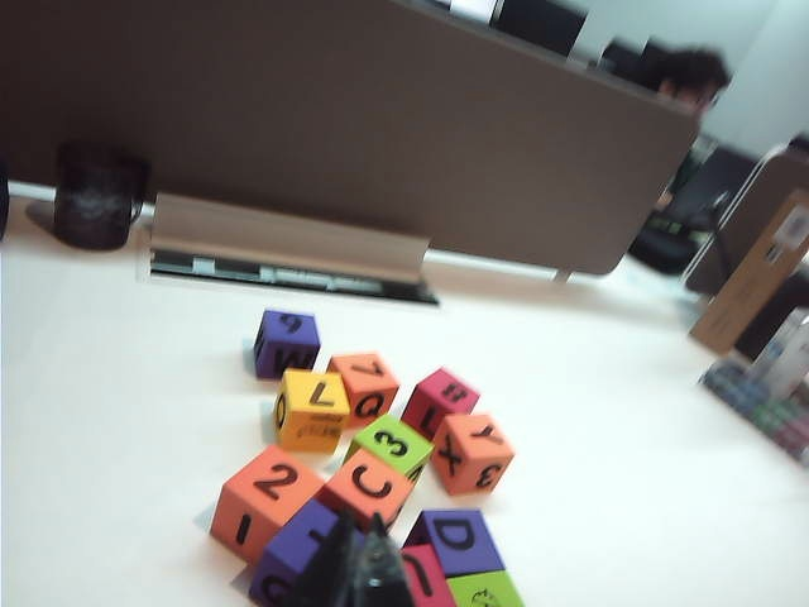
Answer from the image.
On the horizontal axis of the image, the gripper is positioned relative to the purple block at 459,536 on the left.
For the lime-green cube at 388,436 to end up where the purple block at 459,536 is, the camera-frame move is 53 mm to the right, 57 mm down and 60 mm back.
